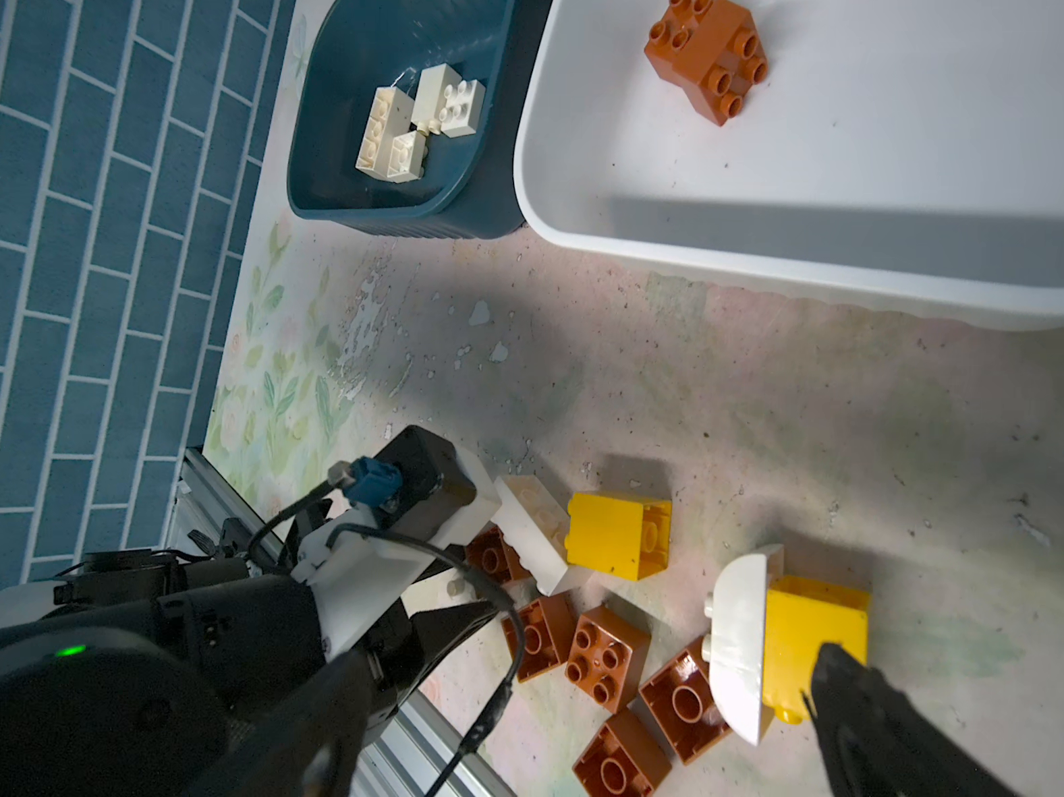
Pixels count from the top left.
From the viewpoint of this photo, the brown square plastic brick at (x=676, y=691) is 7.6 in away.
In reality, the brown lego at (x=608, y=649) is 1.4 in wide.
The true width of the yellow plastic brick at (x=618, y=539) is 1.8 in.
